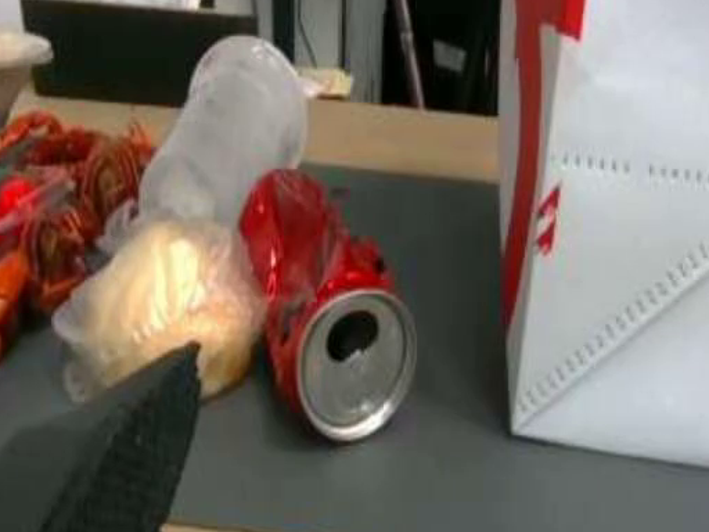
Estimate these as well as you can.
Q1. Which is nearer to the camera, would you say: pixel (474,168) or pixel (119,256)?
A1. Pixel (119,256).

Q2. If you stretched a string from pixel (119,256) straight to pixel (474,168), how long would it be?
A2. Roughly 39.5 centimetres.

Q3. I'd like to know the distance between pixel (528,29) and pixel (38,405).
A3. Roughly 25.2 centimetres.

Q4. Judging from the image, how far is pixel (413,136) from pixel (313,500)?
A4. Roughly 50.6 centimetres.

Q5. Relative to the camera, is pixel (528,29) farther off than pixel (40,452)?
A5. Yes.

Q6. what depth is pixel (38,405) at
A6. Roughly 31.2 centimetres.

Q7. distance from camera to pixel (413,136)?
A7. Roughly 72.8 centimetres.

